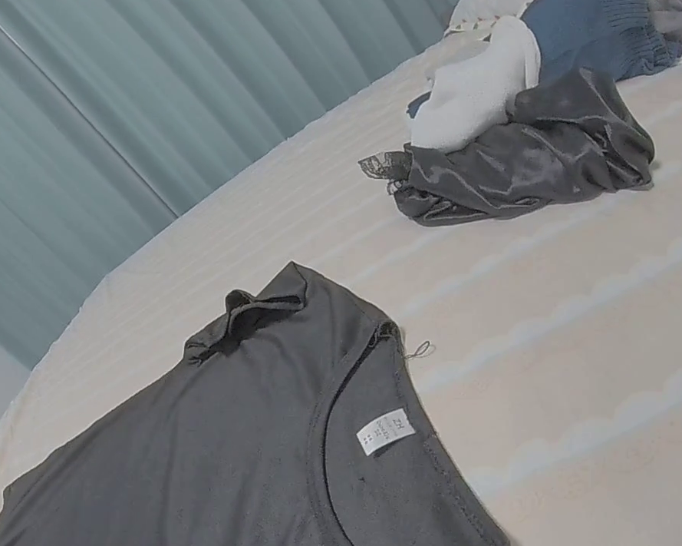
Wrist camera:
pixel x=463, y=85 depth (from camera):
38.6 cm
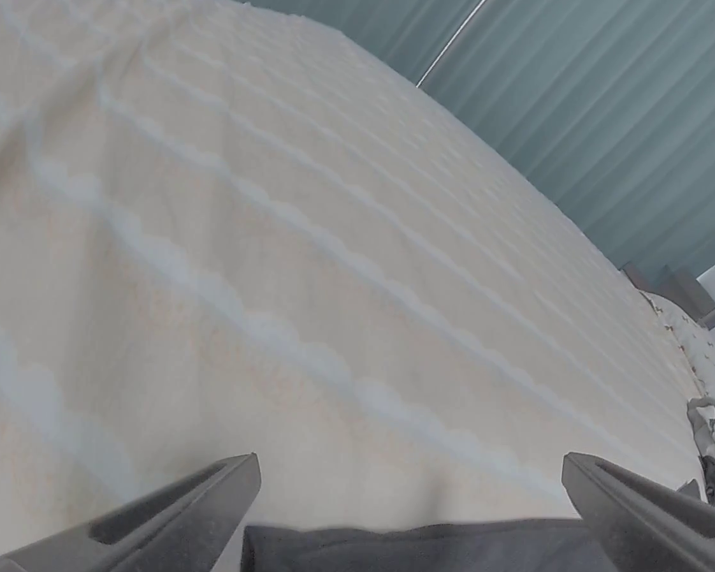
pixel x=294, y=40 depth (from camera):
53.0 cm
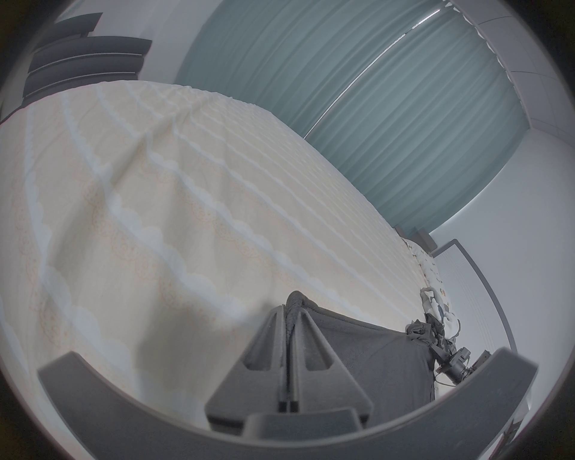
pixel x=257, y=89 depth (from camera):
107.0 cm
